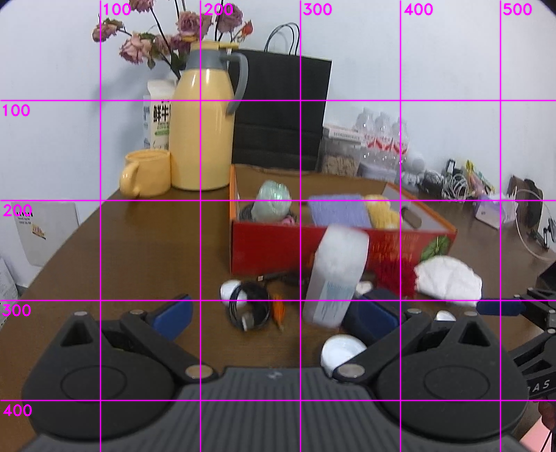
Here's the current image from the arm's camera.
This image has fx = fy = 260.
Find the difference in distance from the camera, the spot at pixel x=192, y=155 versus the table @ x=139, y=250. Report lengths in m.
0.159
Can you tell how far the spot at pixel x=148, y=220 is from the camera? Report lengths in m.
0.389
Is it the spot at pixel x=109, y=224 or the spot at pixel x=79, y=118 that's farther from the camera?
spot at pixel x=79, y=118
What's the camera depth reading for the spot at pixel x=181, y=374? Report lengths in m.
0.058
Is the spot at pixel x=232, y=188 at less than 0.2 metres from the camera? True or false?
False.
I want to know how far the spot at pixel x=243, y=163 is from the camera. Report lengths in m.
0.642
